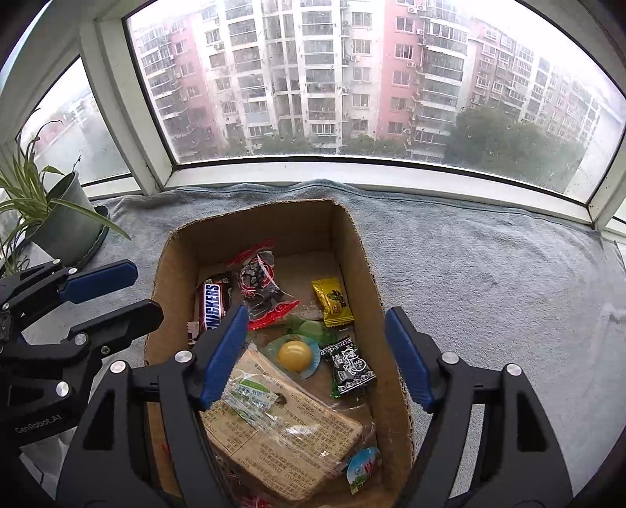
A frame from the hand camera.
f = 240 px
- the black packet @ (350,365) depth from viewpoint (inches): 7
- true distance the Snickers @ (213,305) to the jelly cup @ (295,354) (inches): 3
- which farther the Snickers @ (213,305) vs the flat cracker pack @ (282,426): Snickers
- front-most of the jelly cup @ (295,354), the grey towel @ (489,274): jelly cup
